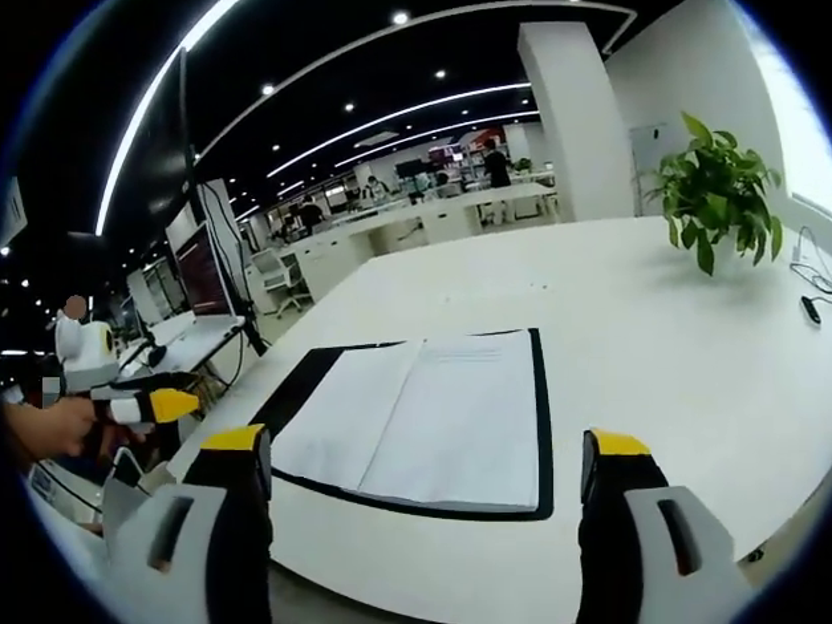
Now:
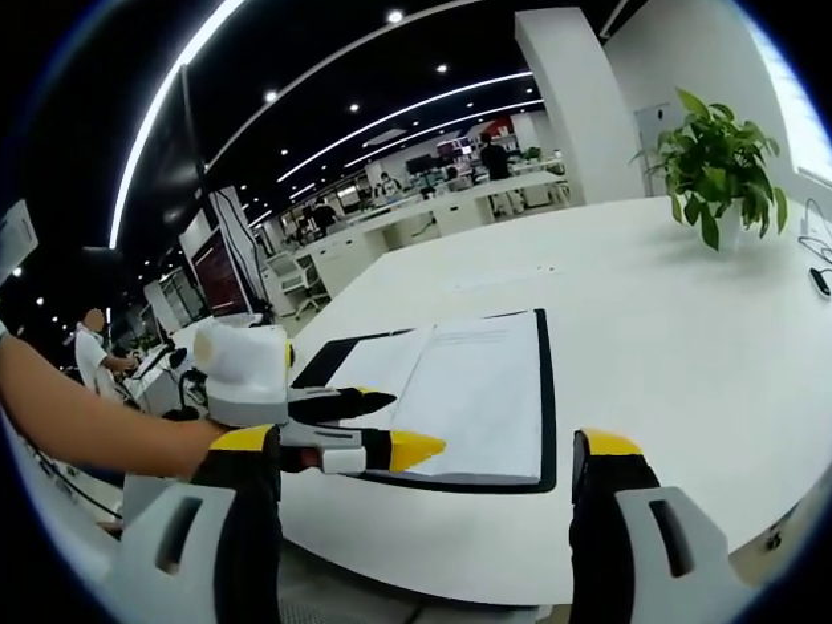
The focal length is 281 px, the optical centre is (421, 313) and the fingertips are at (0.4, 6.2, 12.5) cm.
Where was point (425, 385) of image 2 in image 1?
[415, 404]
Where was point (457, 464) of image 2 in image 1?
[451, 490]
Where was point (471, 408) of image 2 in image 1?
[465, 431]
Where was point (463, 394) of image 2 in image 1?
[456, 416]
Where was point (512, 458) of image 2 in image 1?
[509, 486]
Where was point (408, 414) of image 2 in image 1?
[398, 434]
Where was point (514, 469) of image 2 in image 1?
[510, 498]
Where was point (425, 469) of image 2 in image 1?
[418, 494]
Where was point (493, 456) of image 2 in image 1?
[489, 483]
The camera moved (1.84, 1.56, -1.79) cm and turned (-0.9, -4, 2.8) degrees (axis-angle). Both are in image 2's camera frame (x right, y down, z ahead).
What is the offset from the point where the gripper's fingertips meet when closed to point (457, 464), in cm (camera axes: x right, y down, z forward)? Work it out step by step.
Match in image 1: (451, 490)
Lens distortion: too large to triangulate
Depth ≈ 25.0 cm
Right of the camera ≈ 3.6 cm
Down from the camera ≈ 15.1 cm
Offset = (right, down, depth) - fingertips = (3.6, 15.1, 25.0) - (0.4, 6.2, 12.5) = (3.2, 8.9, 12.5) cm
Would the fingertips close on that exact spot? no
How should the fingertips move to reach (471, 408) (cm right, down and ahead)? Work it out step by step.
Match in image 1: (465, 431)
Lens distortion: small
Corrected for the turn = (465, 431) rotated by (0.9, 4, -2.8) degrees = (491, 425)
Disparity in x = 491 - 471 = 20 px
Pixels from centre = 491 - 421 = 70 px
Depth = (focal length * move right - pixels from centre * move ahead) / disparity = (281 * 1.84 - 70 * (-1.79)) / 20 = (517.04 - (-125.3)) / 20 = 642.34 / 20 = 32.1 cm
Right of the camera ≈ 6.1 cm
Down from the camera ≈ 11.5 cm
Offset = (right, down, depth) - fingertips = (6.1, 11.5, 32.1) - (0.4, 6.2, 12.5) = (5.7, 5.3, 19.6) cm
Would the fingertips close on that exact spot? no
